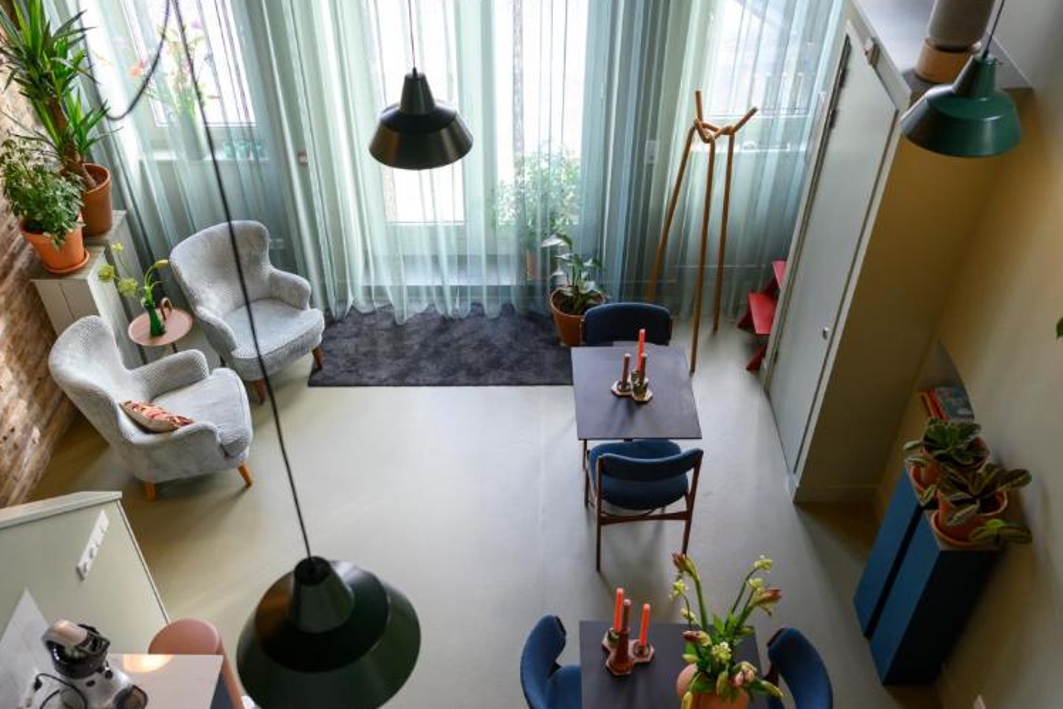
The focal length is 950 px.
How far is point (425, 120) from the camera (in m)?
2.76
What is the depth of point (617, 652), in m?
3.72
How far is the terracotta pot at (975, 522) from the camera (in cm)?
374.4
